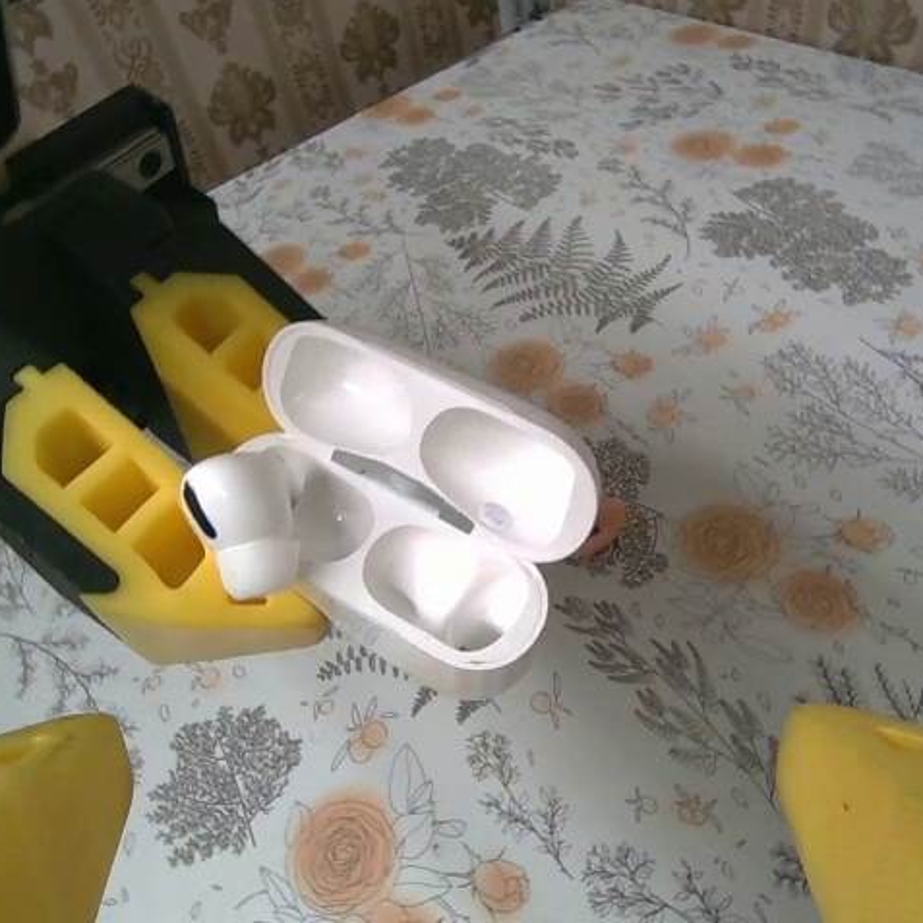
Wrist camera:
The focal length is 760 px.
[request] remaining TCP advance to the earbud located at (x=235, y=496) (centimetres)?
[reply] around 3.1 centimetres
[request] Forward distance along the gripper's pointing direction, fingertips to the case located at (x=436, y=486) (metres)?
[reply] around 0.039 metres
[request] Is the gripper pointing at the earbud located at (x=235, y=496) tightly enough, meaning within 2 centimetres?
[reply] no
